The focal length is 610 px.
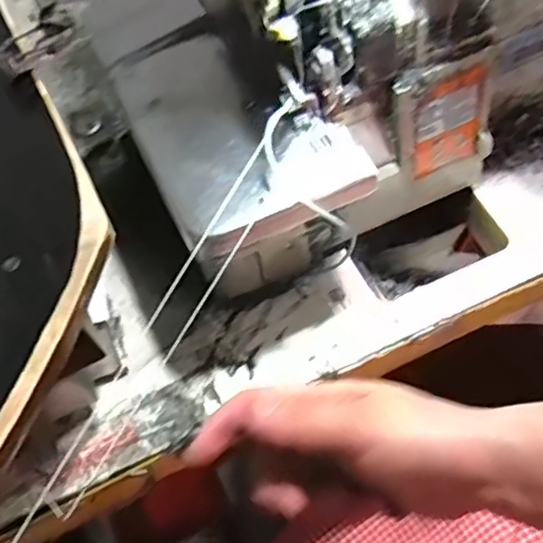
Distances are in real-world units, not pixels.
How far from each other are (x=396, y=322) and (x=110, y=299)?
0.657 feet

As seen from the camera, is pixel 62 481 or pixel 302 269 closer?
pixel 62 481

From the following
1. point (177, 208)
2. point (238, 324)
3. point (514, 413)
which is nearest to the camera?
point (514, 413)

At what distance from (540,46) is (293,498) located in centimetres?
35.0

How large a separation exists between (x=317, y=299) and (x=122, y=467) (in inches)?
6.73

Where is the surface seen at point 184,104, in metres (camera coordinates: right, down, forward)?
(-0.051, -0.097, 0.401)

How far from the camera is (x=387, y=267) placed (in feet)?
1.70

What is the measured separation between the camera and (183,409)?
391 mm

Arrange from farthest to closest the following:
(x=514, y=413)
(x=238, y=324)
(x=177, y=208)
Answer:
(x=238, y=324), (x=177, y=208), (x=514, y=413)

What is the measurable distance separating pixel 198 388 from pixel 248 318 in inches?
2.40

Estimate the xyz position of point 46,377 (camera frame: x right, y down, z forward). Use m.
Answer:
(-0.107, 0.052, 0.295)

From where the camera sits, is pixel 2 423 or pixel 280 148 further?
pixel 280 148

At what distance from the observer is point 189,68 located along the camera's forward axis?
0.42m

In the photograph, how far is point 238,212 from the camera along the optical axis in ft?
1.15

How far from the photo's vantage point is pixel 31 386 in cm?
28.9

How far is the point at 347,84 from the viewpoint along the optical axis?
1.237ft

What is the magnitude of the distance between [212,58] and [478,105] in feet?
0.57

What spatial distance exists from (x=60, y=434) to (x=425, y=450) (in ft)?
0.82

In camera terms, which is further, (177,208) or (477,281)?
(477,281)

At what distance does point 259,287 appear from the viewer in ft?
1.40

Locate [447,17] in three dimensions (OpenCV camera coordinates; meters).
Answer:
(0.103, -0.143, 0.376)

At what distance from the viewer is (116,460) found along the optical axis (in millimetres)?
378

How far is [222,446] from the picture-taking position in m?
0.28
